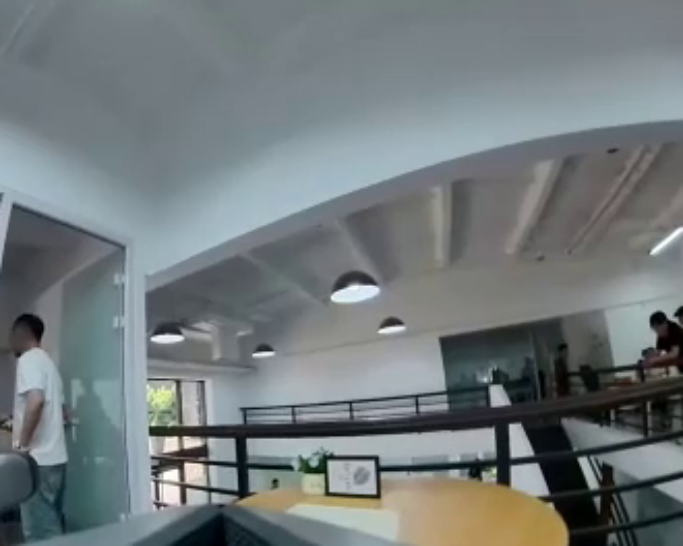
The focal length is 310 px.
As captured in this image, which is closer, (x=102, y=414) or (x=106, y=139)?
(x=102, y=414)

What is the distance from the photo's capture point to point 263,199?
187.6 cm

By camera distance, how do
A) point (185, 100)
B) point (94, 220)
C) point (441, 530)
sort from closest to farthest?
point (441, 530) → point (94, 220) → point (185, 100)

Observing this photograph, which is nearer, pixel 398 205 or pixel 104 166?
pixel 104 166

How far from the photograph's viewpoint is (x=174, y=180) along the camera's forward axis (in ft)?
7.467

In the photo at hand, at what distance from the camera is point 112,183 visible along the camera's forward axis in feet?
6.310

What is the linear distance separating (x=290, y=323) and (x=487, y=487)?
6.117 meters

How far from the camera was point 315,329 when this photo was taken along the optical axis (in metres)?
6.694

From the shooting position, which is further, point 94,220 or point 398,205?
point 398,205

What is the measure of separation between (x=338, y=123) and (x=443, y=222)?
3480mm

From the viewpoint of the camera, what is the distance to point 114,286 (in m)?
1.763

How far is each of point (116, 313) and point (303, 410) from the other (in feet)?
17.311

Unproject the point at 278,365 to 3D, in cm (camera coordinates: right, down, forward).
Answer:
(-132.7, 202.1, 666.3)

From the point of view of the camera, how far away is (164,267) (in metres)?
1.959

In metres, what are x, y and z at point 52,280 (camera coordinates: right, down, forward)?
(-1.663, -0.057, 1.336)

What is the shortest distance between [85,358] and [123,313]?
1.326 ft

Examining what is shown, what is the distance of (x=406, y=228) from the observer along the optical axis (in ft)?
16.915

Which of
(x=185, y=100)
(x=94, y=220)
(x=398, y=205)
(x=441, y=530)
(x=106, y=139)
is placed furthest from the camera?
(x=398, y=205)

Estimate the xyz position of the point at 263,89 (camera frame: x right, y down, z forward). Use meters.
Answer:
(-0.476, -1.381, 2.240)

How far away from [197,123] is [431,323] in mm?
5207

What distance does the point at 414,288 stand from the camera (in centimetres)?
645.4

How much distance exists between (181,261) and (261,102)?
130.8 centimetres

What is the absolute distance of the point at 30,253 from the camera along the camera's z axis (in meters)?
1.212
